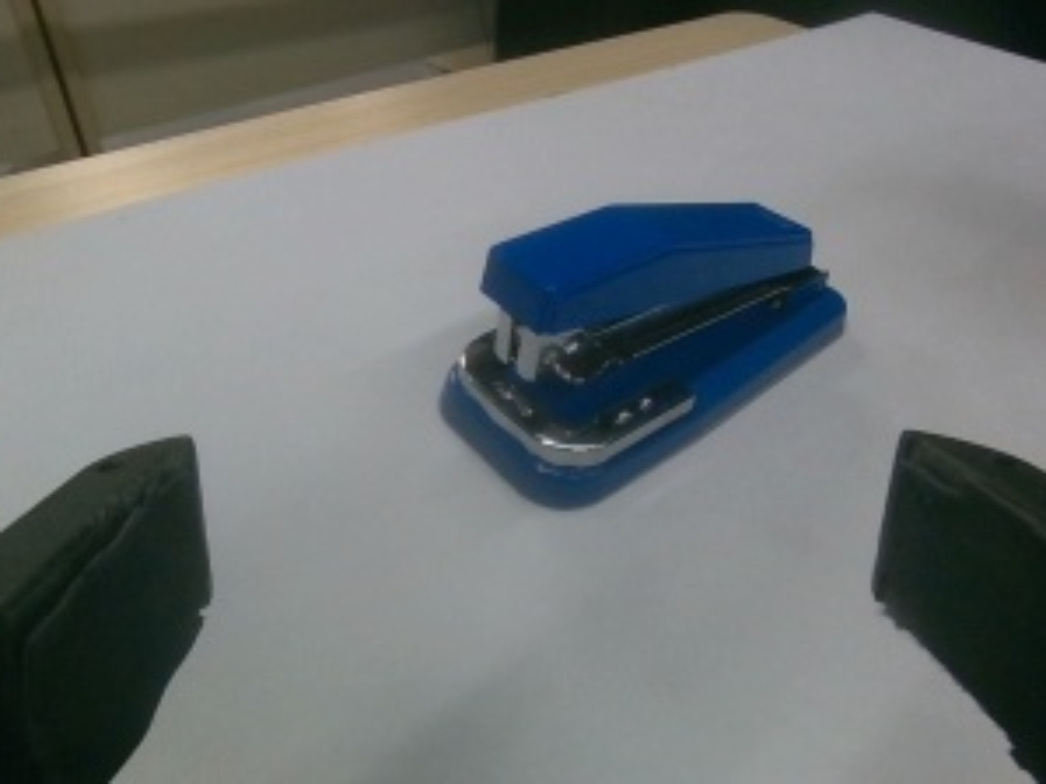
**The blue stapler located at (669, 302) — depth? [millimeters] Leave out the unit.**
196

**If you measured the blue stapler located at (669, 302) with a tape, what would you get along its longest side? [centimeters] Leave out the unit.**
11.4

